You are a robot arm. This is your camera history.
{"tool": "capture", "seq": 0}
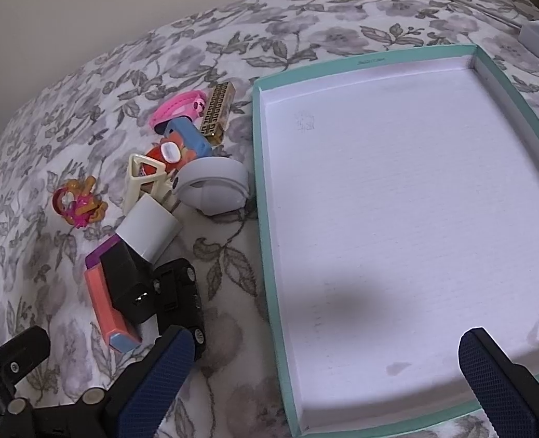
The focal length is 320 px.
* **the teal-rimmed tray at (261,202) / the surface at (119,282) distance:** 118 millimeters
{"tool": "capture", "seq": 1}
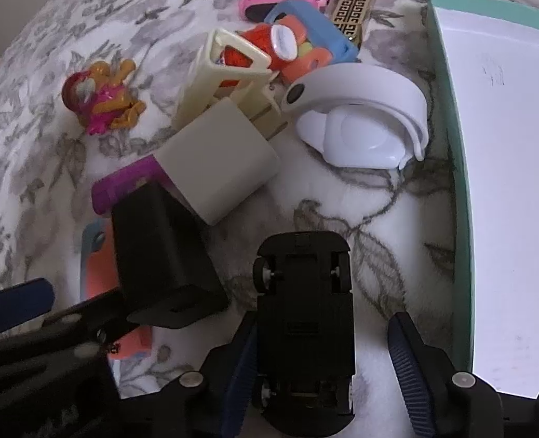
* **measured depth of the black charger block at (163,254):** 107 millimeters
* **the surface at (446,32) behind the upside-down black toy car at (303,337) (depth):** 60 millimeters
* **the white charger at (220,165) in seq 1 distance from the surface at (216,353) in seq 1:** 74 millimeters
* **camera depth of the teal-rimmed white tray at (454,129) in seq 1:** 110 millimeters
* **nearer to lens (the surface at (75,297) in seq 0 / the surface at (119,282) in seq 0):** the surface at (119,282) in seq 0
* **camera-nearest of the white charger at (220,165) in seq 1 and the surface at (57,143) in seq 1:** the white charger at (220,165) in seq 1
